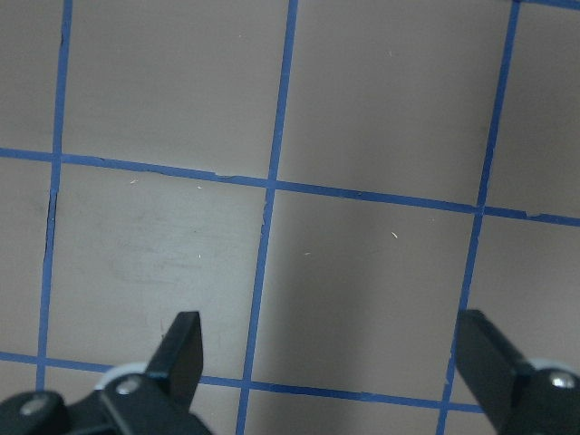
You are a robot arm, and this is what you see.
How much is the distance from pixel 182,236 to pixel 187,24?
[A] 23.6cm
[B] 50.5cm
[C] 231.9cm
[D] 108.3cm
[A]
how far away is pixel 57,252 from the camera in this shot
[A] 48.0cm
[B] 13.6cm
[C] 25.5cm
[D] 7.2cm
[A]
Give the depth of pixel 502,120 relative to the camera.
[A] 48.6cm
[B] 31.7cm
[A]
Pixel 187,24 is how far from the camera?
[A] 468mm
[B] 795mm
[A]
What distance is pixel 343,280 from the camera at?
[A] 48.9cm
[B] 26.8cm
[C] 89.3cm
[A]
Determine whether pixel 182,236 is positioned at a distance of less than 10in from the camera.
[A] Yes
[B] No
[B]
